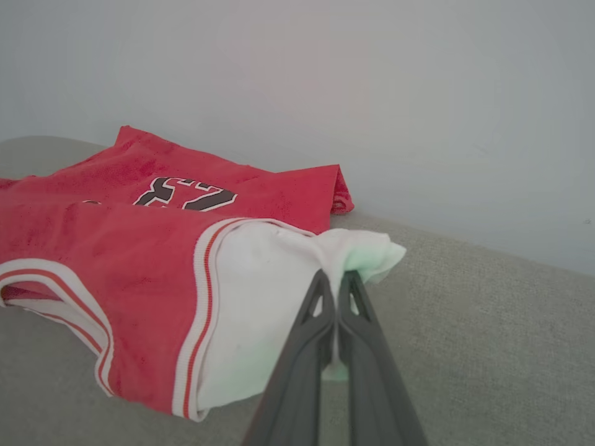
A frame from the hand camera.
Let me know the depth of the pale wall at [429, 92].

0.32 meters

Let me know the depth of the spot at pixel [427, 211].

0.44 meters

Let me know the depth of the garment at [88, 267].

0.20 meters

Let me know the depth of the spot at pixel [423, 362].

0.22 meters

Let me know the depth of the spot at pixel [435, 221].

0.45 meters

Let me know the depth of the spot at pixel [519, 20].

0.24 meters

